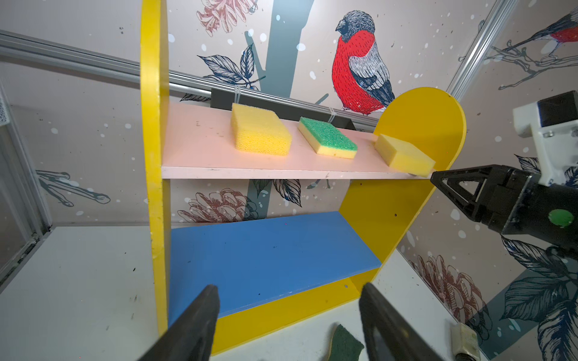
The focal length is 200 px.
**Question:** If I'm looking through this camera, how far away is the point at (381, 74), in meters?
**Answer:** roughly 0.645 meters

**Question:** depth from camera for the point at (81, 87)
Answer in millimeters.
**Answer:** roughly 450 millimeters

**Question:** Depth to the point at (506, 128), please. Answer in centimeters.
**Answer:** roughly 58.6 centimeters

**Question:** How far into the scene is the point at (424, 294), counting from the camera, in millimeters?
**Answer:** roughly 675 millimeters

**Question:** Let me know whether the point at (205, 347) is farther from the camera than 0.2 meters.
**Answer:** nope

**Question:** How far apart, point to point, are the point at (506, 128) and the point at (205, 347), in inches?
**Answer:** roughly 33.7 inches

